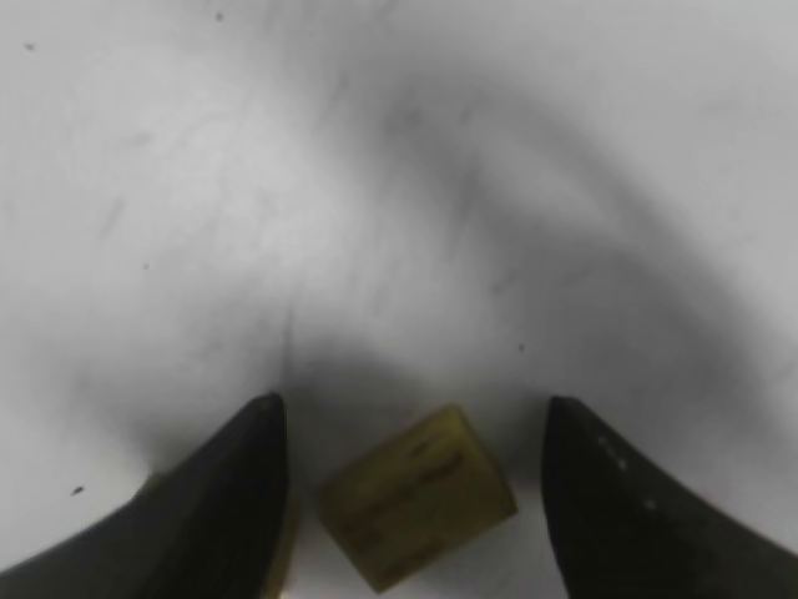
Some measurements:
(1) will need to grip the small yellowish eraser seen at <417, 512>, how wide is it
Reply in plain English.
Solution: The width across the small yellowish eraser seen at <417, 512> works out to 24 millimeters.
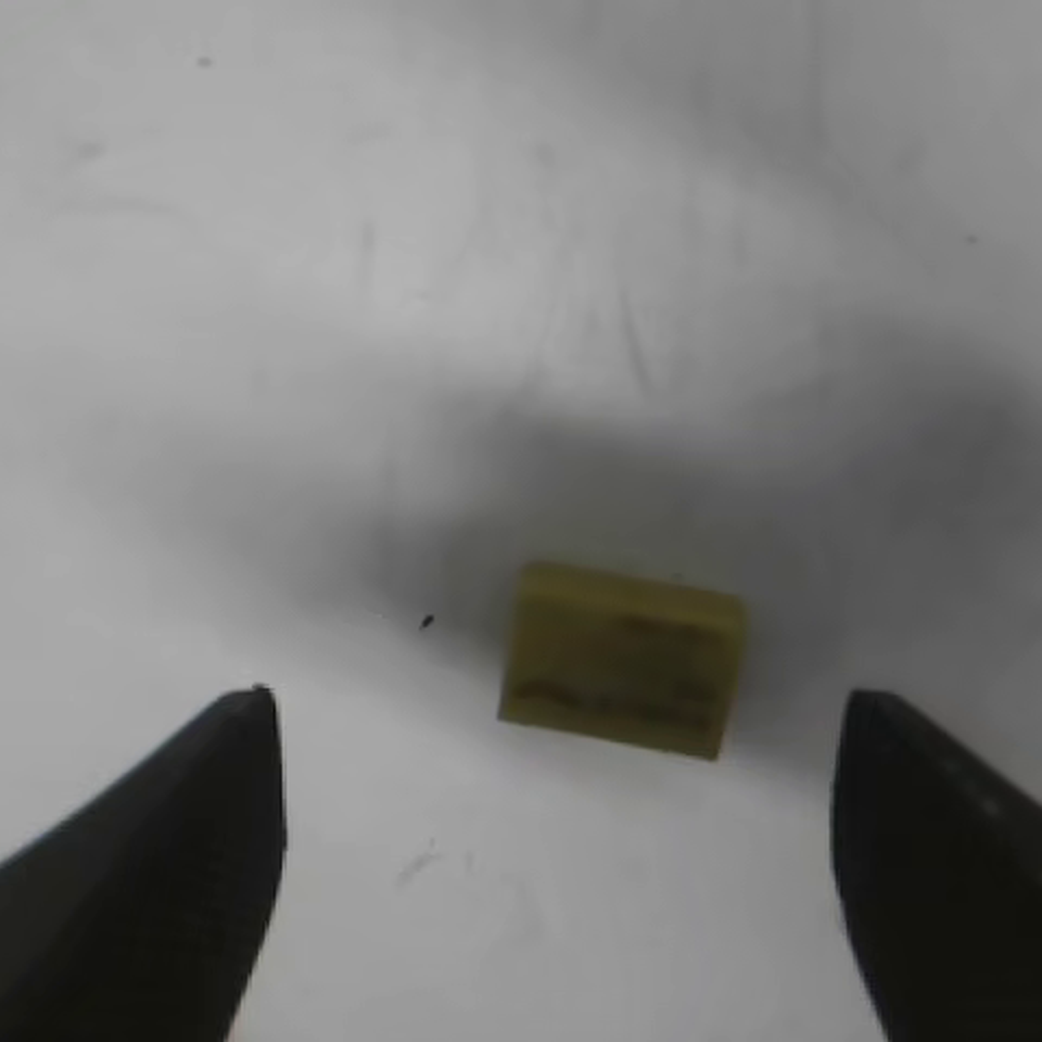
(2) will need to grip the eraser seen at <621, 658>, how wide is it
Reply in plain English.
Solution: The width across the eraser seen at <621, 658> works out to 31 millimeters.
